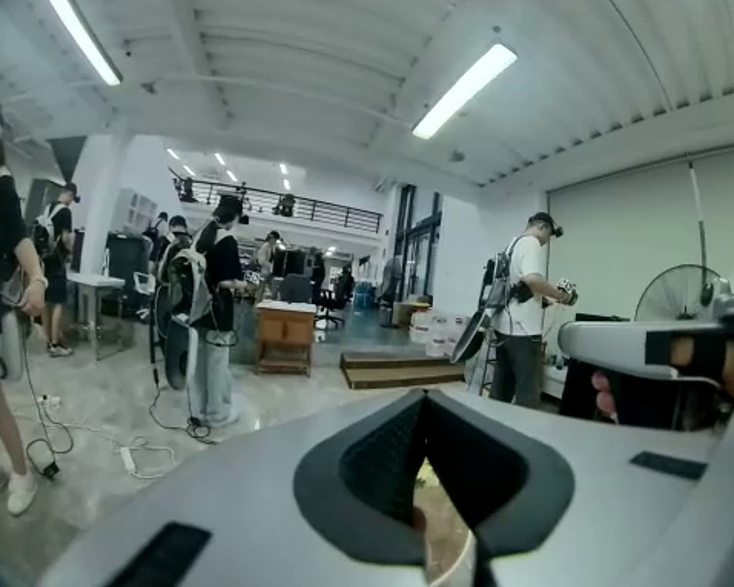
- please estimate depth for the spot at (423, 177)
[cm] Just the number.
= 293.8
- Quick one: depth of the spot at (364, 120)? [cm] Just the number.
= 214.8
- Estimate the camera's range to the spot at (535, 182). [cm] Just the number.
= 216.7
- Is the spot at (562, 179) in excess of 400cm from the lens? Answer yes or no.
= No
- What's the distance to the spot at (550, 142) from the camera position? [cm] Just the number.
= 165.9
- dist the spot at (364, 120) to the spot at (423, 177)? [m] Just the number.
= 1.171
